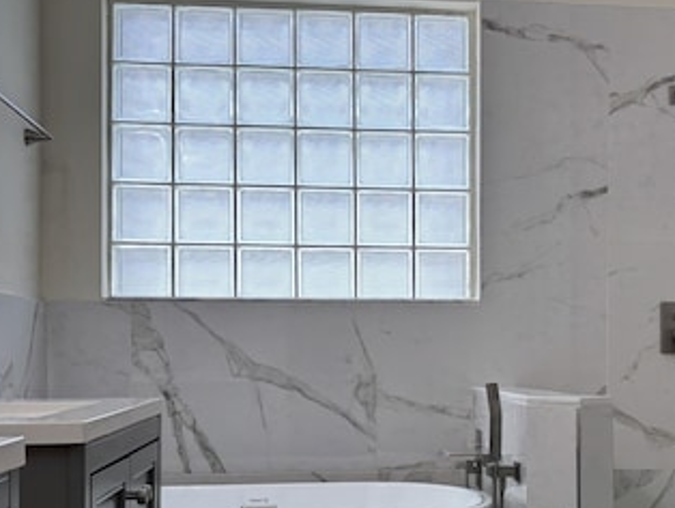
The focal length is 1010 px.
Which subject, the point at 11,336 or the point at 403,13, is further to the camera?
the point at 403,13

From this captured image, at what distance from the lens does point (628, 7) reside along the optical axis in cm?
354

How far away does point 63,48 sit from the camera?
11.5 feet

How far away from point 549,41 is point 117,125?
1505 mm

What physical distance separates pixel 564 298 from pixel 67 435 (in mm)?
2227

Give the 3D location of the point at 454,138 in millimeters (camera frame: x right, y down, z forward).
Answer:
(416, -403, 3586)

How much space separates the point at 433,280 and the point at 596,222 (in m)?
0.60

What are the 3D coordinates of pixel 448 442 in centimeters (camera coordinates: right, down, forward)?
(38, 64, 338)

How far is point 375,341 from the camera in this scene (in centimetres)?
342

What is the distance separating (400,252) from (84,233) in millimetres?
1054

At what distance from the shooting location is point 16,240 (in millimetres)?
3180

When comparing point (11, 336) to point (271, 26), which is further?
point (271, 26)

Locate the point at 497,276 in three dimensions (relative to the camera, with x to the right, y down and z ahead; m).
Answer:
(0.55, 0.08, 3.45)

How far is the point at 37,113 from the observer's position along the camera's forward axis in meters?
3.46

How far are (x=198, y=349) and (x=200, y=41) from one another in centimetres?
105

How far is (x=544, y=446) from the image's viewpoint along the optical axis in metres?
2.53

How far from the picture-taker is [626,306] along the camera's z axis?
3428 millimetres

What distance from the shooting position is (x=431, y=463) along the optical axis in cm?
336

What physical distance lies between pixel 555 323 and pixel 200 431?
1.26 metres

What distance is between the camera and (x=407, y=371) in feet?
11.2
